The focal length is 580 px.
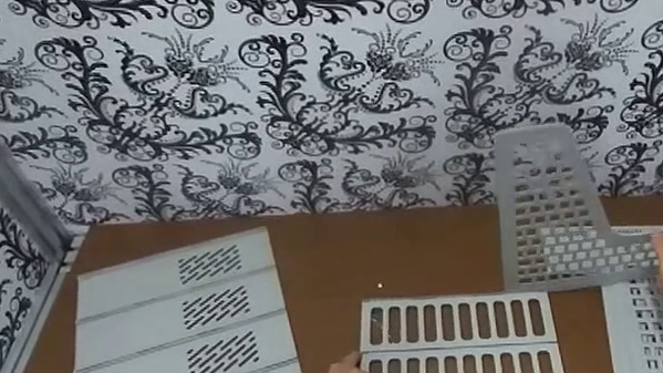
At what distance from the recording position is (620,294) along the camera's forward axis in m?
0.720

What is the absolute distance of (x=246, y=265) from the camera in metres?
0.872

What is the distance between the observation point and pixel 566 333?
0.699 meters

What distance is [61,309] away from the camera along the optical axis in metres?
0.869

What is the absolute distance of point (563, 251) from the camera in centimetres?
70.0

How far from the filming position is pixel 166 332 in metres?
0.804

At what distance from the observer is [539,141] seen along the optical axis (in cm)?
60.3

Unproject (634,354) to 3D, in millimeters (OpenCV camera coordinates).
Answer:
(376, 208, 653)

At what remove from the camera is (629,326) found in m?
0.682

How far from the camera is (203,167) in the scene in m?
0.877

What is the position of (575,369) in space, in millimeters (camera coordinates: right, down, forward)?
(300, 226, 660)
